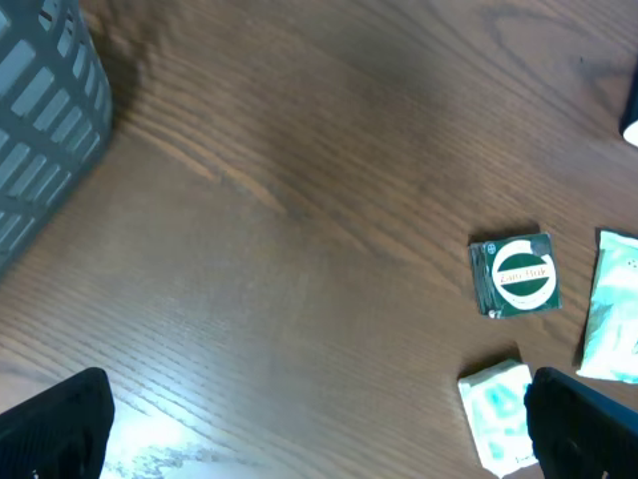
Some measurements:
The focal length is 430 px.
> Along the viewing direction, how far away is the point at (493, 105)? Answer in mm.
391 mm from the camera.
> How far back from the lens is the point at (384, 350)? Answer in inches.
I'd say 13.8 in.
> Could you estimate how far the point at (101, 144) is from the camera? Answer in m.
That's 0.307 m.
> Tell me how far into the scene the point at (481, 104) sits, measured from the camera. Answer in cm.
38.9 cm.
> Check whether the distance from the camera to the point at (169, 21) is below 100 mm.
No
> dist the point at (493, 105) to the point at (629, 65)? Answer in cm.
Close to 15.4 cm.
